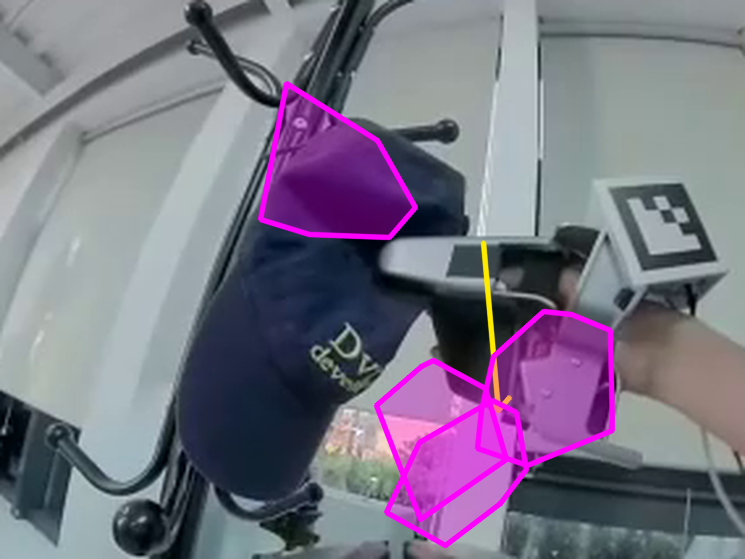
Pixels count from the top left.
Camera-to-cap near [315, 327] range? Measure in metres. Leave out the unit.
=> 0.220
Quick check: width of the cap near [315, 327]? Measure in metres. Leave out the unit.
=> 0.111
